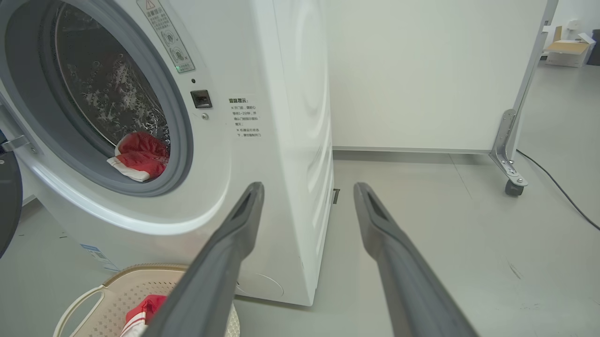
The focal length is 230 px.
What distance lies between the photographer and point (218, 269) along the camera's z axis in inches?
2.57

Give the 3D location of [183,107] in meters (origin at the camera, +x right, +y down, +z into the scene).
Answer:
(-0.149, -0.100, 0.296)

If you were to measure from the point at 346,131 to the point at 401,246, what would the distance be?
898 mm

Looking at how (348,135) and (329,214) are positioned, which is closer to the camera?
(329,214)

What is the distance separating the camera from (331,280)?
0.576 meters

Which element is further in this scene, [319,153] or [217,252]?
[319,153]

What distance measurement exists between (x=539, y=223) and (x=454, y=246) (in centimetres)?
27.3

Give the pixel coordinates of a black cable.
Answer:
(570, 200)

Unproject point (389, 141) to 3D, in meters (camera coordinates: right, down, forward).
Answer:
(0.359, -0.174, 0.905)

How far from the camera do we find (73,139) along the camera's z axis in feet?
1.339

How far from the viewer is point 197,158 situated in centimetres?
33.9

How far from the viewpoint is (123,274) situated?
479 millimetres

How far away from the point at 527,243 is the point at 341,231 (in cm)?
49.0

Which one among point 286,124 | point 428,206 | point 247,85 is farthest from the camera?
point 428,206

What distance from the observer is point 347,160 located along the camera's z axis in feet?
3.423

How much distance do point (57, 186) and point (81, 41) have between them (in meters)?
0.280

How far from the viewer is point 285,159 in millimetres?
295

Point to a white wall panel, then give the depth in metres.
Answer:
(421,70), 0.743 metres

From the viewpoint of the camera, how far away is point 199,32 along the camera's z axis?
221 mm

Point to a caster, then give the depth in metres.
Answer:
[513, 186], 0.706 metres
